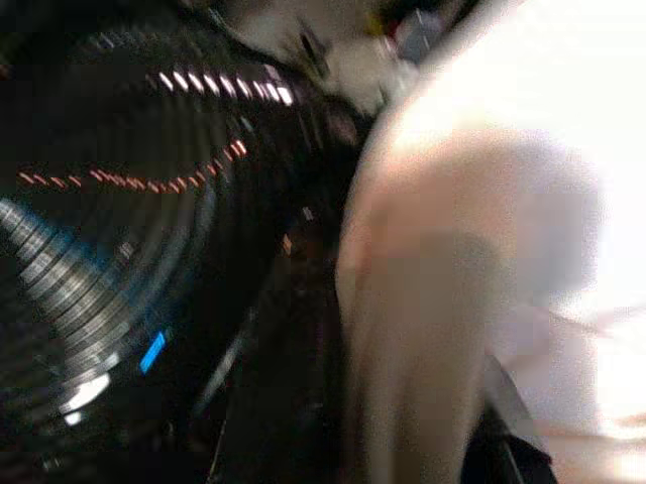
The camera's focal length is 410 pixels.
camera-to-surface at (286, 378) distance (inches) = 2.5
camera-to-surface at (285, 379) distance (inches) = 2.5
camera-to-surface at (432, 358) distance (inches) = 2.6
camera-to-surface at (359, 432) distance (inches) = 2.7
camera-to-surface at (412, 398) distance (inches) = 2.5
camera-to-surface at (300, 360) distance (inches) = 2.5
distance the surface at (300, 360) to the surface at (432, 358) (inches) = 0.8
